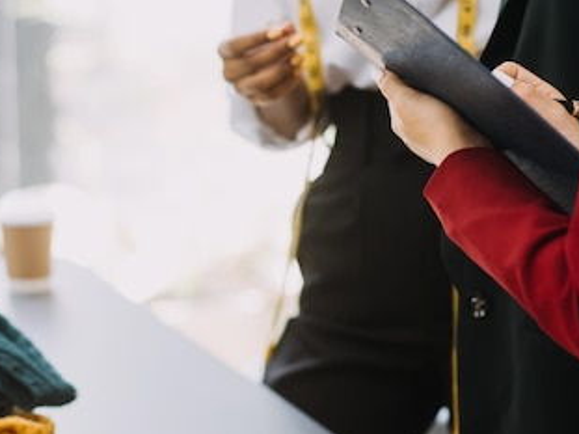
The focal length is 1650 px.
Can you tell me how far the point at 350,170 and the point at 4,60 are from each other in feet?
5.42

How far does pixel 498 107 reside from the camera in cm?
111

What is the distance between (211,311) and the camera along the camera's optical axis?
12.5 ft

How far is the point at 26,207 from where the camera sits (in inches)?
94.9

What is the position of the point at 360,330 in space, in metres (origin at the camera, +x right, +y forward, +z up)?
(0.09, 2.06, -0.14)

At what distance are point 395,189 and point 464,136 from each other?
83cm

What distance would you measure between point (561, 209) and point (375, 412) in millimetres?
935

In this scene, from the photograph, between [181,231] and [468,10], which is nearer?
[468,10]

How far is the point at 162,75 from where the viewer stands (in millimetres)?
3663

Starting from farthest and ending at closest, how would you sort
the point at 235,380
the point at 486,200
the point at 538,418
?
1. the point at 235,380
2. the point at 538,418
3. the point at 486,200

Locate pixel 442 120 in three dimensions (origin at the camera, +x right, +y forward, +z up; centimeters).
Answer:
(11, 119, 7)

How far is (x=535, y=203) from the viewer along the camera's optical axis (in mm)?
1124

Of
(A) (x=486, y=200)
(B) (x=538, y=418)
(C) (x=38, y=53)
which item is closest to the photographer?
(A) (x=486, y=200)

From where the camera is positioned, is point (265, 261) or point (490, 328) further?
point (265, 261)

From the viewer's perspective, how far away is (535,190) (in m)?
1.15

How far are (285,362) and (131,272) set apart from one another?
1649 mm

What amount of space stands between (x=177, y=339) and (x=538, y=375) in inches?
24.1

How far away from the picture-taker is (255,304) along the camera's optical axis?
12.6ft

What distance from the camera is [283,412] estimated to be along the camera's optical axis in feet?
5.82

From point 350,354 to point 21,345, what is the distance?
0.55 meters

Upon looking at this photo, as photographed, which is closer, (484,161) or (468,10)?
(484,161)

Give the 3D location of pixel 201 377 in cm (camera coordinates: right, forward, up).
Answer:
(-10, 191, -18)

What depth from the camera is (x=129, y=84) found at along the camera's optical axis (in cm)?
364
